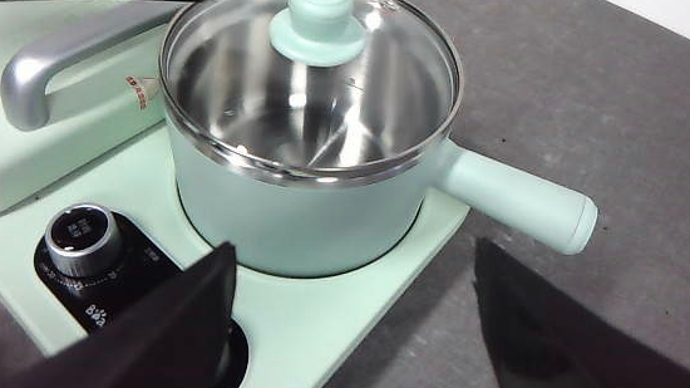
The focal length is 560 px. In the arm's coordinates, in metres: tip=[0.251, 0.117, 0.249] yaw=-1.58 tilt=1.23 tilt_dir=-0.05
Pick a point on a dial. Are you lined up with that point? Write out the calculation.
Dial: at (84, 241)
Going straight down, the gripper lands: below the image
Error right in the image ≈ -0.121 m
Error up in the image ≈ 0.102 m
Image right, in the arm's axes = (cos(yaw), sin(yaw)) = (cos(-1.58), sin(-1.58)) = (-0.009, -1.000)
Image up, in the arm's axes = (-sin(yaw), cos(yaw)) = (1.000, -0.009)
Move = error right × image right + error up × image up = -0.121 × (-0.009, -1.000) + 0.102 × (1.000, -0.009) = (0.103, 0.120) m
New position = tip + move = (0.251, 0.117) + (0.103, 0.120) = (0.354, 0.237) m
Length of the move = √(0.103² + 0.120²) = 0.158 m
Lined up (within 0.02 m)? 0.158 ≥ 0.02, so no
